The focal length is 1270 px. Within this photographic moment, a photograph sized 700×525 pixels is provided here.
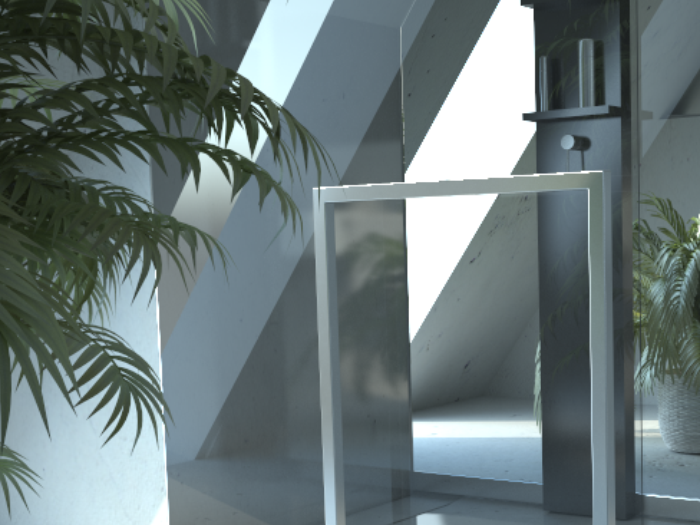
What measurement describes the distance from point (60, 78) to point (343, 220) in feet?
2.66

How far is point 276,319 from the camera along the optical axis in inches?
109

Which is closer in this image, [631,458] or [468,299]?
[631,458]

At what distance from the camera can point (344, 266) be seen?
2641 millimetres

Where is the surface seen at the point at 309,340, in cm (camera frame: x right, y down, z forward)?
(-9, 17, 271)

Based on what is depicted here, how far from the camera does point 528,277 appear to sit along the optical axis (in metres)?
2.37

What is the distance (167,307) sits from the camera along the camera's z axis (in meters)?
2.97

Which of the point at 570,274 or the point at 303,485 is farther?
the point at 303,485

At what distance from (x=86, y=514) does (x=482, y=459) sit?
3.92 feet

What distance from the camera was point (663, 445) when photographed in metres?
3.28

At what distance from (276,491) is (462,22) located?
1081 mm

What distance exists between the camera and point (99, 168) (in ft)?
10.1

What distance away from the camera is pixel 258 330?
279cm

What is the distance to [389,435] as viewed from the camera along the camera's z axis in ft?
8.48

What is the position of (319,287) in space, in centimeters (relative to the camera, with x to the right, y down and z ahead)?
(-6, 5, 252)

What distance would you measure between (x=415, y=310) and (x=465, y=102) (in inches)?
16.5

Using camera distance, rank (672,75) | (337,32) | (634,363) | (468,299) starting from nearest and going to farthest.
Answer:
(634,363) < (468,299) < (337,32) < (672,75)

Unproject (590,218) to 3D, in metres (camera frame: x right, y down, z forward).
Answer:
(0.41, -0.07, 2.15)

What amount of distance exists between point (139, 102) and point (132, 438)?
177cm

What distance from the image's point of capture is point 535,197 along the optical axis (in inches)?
92.9

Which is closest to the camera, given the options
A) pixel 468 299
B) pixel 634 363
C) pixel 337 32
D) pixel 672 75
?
pixel 634 363

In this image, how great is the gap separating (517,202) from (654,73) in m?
1.07

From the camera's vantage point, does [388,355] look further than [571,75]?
Yes
